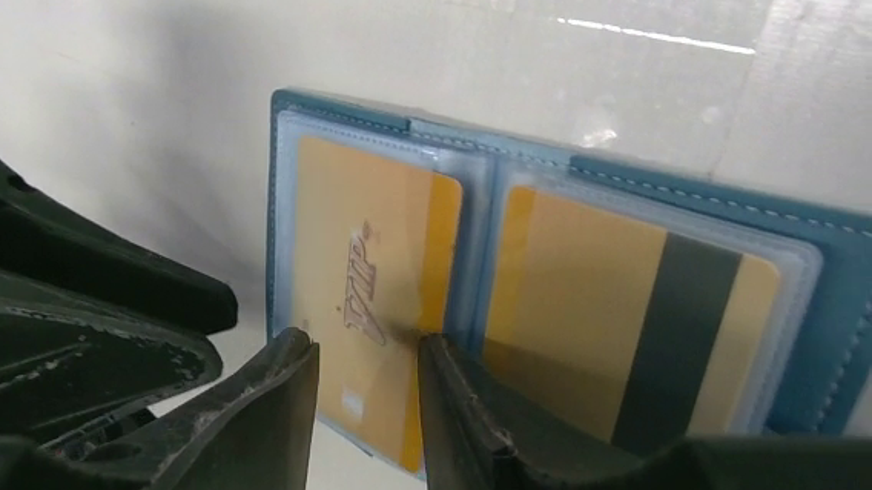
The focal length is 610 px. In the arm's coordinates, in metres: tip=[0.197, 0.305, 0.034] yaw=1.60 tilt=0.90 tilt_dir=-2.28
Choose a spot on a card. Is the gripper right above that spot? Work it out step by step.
Card: at (375, 217)
Spot straight below the gripper: (403, 324)
Gap right in the picture ≈ -0.010 m
Gap up in the picture ≈ 0.027 m
Picture right, in the arm's axes = (cos(yaw), sin(yaw)) = (cos(1.60), sin(1.60)) = (-0.029, 1.000)
Picture up, in the arm's axes = (-sin(yaw), cos(yaw)) = (-1.000, -0.029)
Move = gap right · picture right + gap up · picture up = -0.010 · (-0.029, 1.000) + 0.027 · (-1.000, -0.029) = (-0.027, -0.011) m
Target = tip + move = (0.197, 0.305) + (-0.027, -0.011) = (0.170, 0.294) m
Distance to move = √((-0.027)² + (-0.011)²) = 0.029 m
Lined up (within 0.02 m)? 0.029 ≥ 0.02, so no
